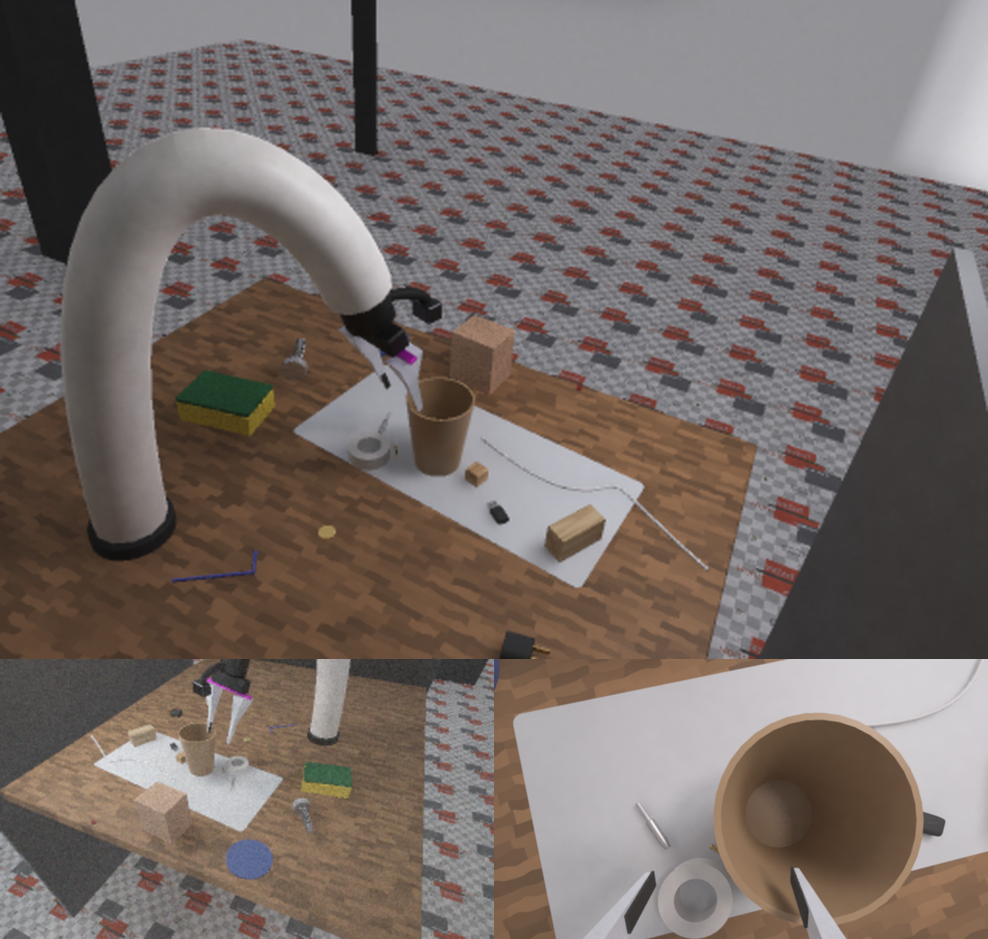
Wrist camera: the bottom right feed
The cup at (818, 816) and the spot at (675, 673) are 6.6 inches apart.
The spot at (600, 740) lies at a distance from the plug at (654, 827) of about 3.4 inches.
The distance between the camera and the cup at (818, 816) comes out to 7.5 inches.
The plug at (654, 827) lies at roughly 7.8 inches from the camera.
From the viewpoint of this photo, the spot at (540, 721) is 8.2 inches away.
The distance separating the spot at (662, 916) and the spot at (771, 840) is roughly 3.9 inches.
The distance between the lens and the spot at (600, 740) is 8.2 inches.
